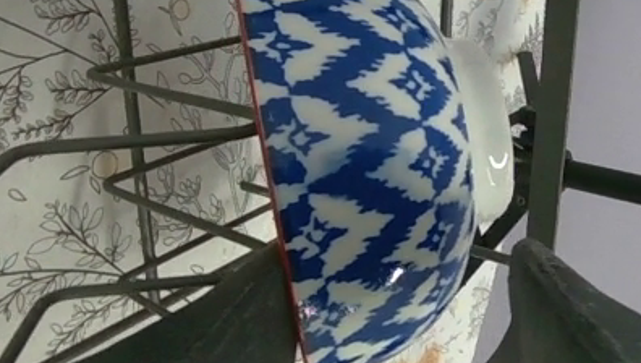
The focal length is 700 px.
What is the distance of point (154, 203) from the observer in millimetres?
228

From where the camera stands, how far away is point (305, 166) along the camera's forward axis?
0.118 metres

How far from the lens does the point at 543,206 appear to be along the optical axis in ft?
0.603

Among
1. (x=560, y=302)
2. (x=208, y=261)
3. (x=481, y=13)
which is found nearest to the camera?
(x=560, y=302)

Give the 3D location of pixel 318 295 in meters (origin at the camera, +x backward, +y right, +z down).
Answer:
(-0.124, 0.000, 0.020)

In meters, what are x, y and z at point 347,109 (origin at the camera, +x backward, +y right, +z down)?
(-0.120, 0.005, -0.012)

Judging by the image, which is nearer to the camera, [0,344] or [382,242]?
[382,242]

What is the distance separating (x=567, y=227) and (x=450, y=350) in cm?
14.6

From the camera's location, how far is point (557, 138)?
181mm

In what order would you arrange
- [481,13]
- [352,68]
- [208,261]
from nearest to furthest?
[352,68], [208,261], [481,13]

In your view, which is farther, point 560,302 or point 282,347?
point 282,347

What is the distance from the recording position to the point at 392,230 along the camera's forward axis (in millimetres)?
125

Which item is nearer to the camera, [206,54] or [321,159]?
[321,159]

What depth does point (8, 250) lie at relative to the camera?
206mm

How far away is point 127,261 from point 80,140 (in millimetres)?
47

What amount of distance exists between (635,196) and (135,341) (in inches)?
11.04

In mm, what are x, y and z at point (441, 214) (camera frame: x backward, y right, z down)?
(-128, 23, 6)

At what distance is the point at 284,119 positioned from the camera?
0.117m

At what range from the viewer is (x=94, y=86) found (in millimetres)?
214

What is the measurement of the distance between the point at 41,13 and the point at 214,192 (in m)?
0.089

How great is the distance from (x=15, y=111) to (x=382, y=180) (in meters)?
0.120

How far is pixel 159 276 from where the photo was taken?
0.823 ft
